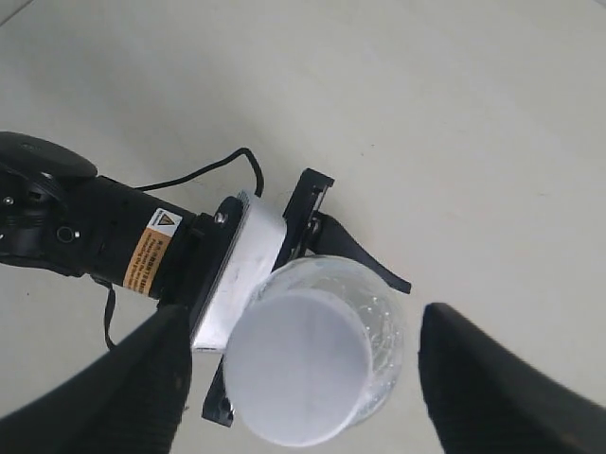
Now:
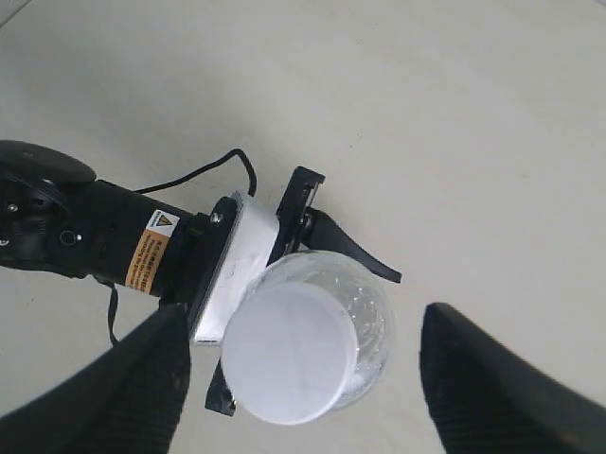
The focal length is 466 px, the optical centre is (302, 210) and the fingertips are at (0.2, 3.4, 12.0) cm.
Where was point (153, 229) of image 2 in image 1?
[155, 228]
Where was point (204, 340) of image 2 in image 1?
[204, 348]
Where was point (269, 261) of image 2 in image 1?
[275, 265]
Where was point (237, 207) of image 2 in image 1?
[242, 208]
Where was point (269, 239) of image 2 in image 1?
[275, 242]
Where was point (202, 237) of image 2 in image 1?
[205, 238]
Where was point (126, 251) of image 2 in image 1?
[125, 250]
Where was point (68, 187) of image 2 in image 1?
[67, 182]
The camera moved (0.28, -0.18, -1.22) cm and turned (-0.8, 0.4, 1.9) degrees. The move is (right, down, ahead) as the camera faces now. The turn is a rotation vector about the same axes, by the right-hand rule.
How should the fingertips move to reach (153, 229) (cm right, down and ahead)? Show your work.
Same point in image 1: (155, 228)
Lens distortion: small
Without the rotation = (155, 228) rotated by (0.8, -0.4, -1.9) degrees = (152, 226)
Shift in y = 226 − 229 = -3 px, too small to triangulate
Estimated depth ≈ 26.9 cm
Right of the camera = (x − centre x) × depth / focal length = (153 − 302) × 26.9 / 466 = -8.6 cm
Down from the camera = (y − centre y) × depth / focal length = (229 − 210) × 26.9 / 466 = 1.1 cm
From the fingertips = (right, down, depth) − fingertips = (-8.6, 1.1, 26.9) − (0.2, 3.4, 12.0) = (-8.8, -2.3, 14.9) cm
Between the fingers? no
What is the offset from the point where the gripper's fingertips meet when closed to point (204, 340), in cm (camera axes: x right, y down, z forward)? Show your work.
Same point in image 1: (204, 348)
Lens distortion: small
Without the rotation = (204, 348) rotated by (0.8, -0.4, -1.9) degrees = (206, 344)
Shift in y = 344 − 340 = 4 px, too small to triangulate
Estimated depth ≈ 21.5 cm
Right of the camera = (x − centre x) × depth / focal length = (204 − 302) × 21.5 / 466 = -4.5 cm
Down from the camera = (y − centre y) × depth / focal length = (340 − 210) × 21.5 / 466 = 6.0 cm
From the fingertips = (right, down, depth) − fingertips = (-4.5, 6.0, 21.5) − (0.2, 3.4, 12.0) = (-4.7, 2.6, 9.5) cm
Between the fingers? no
